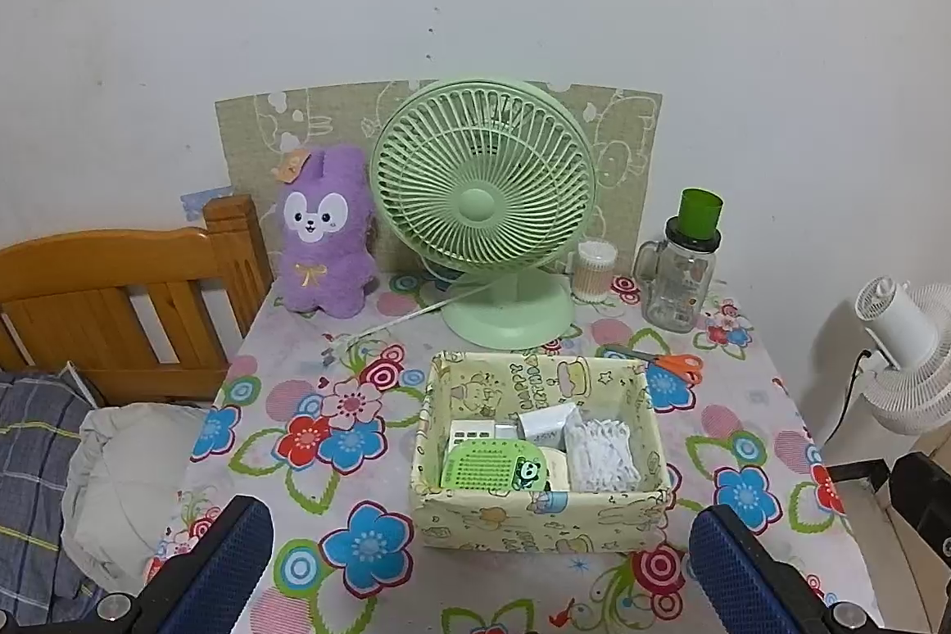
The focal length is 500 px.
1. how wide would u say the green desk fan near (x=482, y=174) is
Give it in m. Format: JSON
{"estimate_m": 0.212}
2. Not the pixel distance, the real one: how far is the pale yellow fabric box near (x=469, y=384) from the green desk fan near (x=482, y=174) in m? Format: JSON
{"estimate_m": 0.196}
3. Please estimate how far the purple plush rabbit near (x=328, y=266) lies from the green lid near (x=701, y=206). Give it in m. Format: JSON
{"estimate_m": 0.463}
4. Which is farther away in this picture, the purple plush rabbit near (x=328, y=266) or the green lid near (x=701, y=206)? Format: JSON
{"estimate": "purple plush rabbit"}
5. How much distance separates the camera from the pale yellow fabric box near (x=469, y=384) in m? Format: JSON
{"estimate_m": 0.481}
